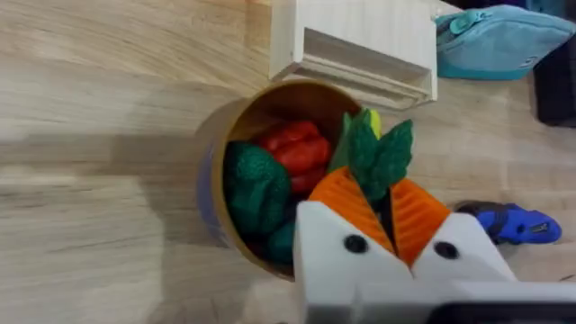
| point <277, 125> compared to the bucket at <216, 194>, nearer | the bucket at <216, 194> |
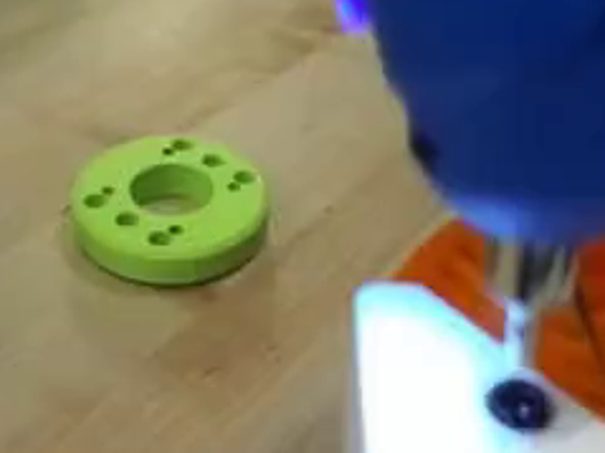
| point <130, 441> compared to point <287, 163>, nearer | point <130, 441> |
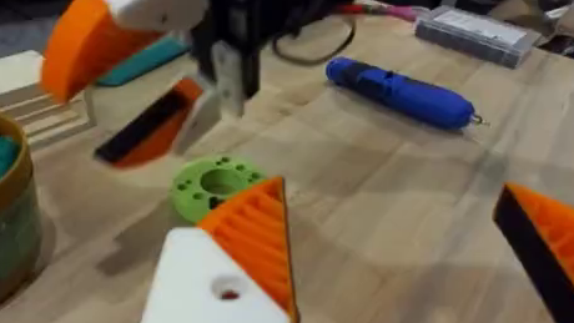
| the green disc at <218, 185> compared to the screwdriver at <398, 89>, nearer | the green disc |
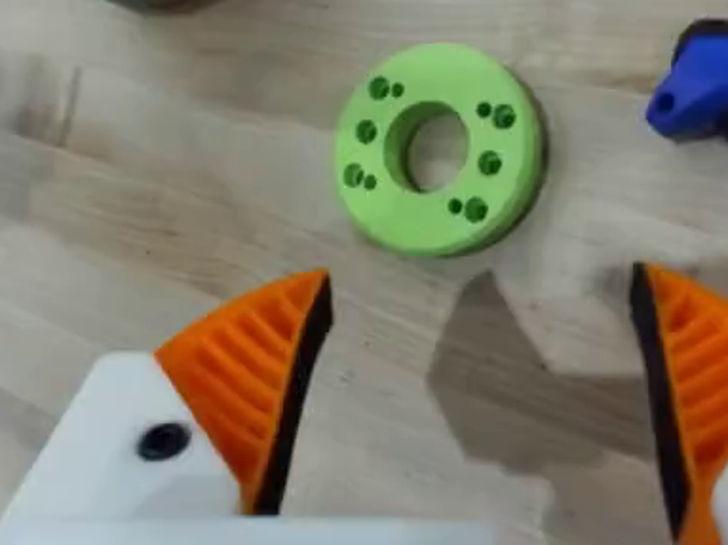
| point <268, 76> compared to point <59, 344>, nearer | point <268, 76> |
